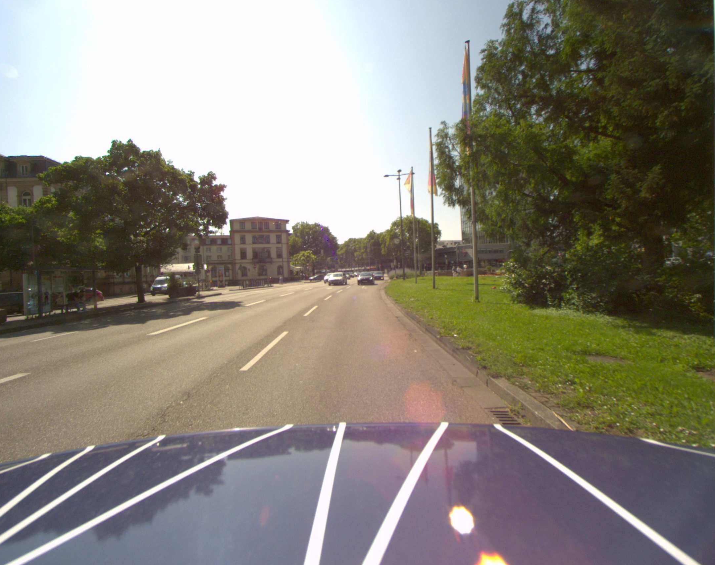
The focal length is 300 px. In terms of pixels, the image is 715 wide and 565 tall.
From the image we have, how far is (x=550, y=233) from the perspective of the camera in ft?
26.5

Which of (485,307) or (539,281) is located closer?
(539,281)

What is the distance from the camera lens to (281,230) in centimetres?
7543

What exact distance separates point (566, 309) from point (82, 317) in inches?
758

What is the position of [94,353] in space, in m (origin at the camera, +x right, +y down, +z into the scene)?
(-6.00, 1.61, 6.60)

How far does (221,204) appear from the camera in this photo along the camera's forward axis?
69.4ft

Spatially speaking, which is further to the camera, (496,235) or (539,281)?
(496,235)

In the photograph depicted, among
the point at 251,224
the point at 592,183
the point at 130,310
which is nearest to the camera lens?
the point at 592,183

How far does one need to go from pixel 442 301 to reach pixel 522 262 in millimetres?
3646

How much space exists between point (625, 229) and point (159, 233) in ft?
82.4

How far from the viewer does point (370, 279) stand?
3377 centimetres

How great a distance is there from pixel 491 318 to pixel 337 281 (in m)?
25.7

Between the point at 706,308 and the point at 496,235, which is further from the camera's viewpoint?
the point at 496,235

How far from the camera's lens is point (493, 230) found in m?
15.2

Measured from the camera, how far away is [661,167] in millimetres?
6934

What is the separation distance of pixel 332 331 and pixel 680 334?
7.56m

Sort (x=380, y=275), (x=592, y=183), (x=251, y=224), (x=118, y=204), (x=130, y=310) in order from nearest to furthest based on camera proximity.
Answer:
(x=592, y=183), (x=130, y=310), (x=118, y=204), (x=380, y=275), (x=251, y=224)

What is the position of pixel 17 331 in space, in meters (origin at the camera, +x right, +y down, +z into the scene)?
(-12.59, 1.79, 10.56)

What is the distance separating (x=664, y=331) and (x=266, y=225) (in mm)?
76110

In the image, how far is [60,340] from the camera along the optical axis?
8.54 metres

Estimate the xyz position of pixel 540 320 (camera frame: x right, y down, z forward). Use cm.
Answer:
(487, 100, 838)

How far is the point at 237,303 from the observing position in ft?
56.2

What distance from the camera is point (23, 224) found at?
2658 centimetres
